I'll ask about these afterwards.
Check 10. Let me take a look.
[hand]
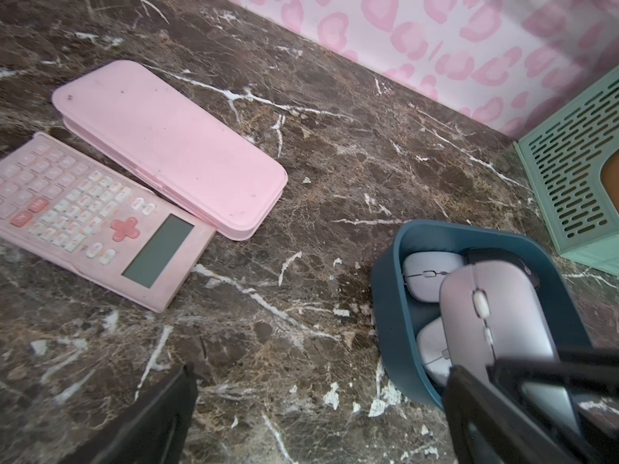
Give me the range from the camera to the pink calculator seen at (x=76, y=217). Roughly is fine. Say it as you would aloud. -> Twenty-one centimetres
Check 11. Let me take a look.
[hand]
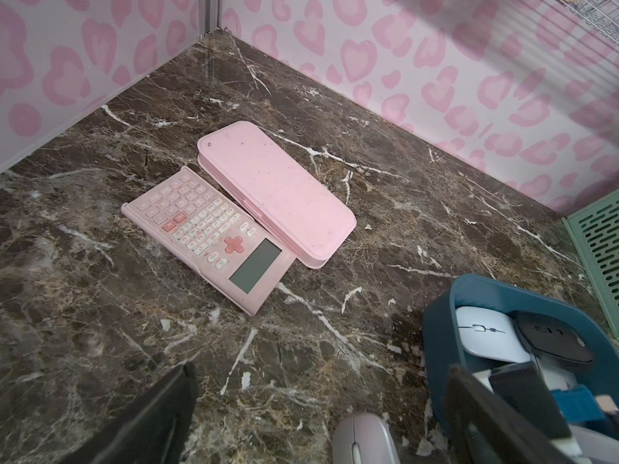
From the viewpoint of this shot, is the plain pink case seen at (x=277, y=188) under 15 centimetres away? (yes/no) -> No
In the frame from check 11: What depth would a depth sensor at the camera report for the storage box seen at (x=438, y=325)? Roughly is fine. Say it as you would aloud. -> Twenty-seven centimetres
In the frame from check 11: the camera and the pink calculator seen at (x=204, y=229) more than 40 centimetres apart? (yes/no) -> No
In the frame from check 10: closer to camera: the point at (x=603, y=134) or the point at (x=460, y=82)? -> The point at (x=603, y=134)
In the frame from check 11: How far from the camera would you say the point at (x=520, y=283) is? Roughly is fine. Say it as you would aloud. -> Forty-one centimetres
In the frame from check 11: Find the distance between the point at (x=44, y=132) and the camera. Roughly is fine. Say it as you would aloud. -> Thirty-three centimetres
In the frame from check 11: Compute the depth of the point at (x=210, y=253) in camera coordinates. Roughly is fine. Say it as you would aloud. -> Twenty-six centimetres
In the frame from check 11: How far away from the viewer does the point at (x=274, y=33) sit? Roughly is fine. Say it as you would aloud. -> Fifty-three centimetres
